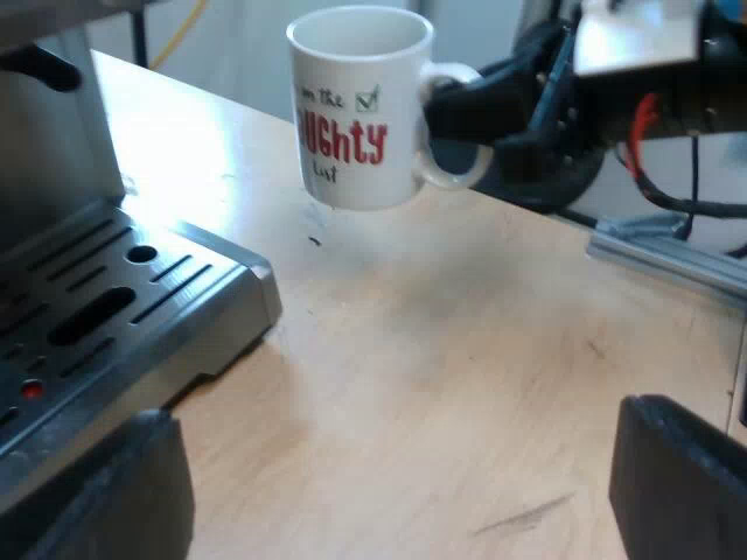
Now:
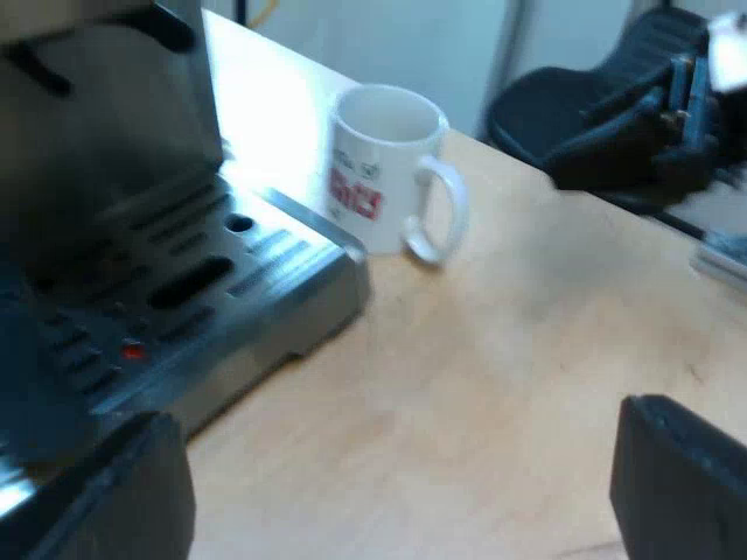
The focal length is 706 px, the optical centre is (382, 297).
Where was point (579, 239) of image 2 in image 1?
[481, 238]
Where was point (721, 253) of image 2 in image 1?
[611, 237]
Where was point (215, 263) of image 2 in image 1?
[116, 294]
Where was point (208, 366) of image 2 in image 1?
[114, 395]
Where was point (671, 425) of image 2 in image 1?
on the gripper
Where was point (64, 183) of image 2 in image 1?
out of view
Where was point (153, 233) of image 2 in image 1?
[51, 273]
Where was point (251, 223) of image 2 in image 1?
[154, 253]
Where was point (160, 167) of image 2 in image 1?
[54, 208]
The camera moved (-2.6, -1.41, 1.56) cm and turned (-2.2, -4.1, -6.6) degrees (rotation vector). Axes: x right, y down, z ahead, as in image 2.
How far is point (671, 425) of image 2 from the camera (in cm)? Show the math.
Match in image 1: it moves with the camera, so can't triangulate
Depth by eye ≈ 10.2 cm
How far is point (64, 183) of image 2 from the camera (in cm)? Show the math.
Match in image 1: out of view, so can't triangulate
Depth by eye ≈ 38.3 cm
